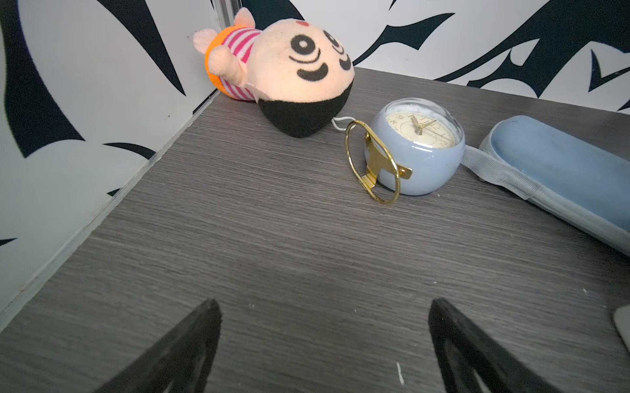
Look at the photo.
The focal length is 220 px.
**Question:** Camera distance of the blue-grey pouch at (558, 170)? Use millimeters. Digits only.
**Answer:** 191

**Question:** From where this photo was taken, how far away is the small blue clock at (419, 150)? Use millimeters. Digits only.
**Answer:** 176

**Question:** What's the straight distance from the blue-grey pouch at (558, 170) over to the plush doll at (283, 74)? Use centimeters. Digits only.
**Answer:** 25.7

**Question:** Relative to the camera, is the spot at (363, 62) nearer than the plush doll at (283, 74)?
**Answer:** No

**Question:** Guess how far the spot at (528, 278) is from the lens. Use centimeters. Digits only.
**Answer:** 17.2

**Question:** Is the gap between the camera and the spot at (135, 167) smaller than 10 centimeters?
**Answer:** No

